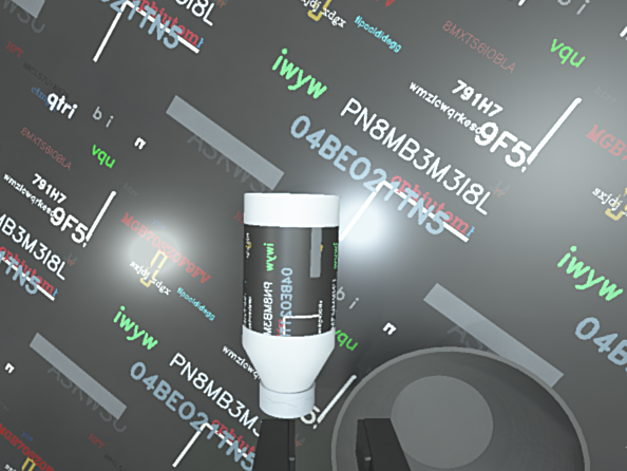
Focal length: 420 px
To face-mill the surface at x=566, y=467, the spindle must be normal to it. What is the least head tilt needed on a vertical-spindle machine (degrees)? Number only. 60
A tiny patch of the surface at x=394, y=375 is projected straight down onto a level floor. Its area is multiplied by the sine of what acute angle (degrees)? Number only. 36
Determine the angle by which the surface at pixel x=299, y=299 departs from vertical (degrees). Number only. 68
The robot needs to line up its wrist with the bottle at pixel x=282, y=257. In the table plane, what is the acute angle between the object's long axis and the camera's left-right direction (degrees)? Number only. 88
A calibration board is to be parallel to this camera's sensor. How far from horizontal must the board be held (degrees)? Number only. 9
